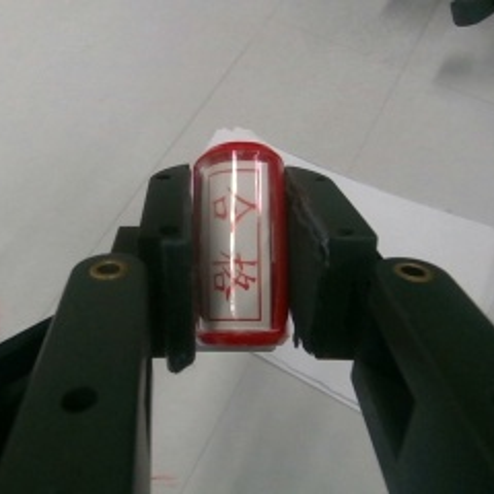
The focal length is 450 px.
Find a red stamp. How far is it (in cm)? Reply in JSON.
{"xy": [239, 248], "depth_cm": 10.1}
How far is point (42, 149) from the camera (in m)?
0.246
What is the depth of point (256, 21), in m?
0.291
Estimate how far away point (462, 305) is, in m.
0.070
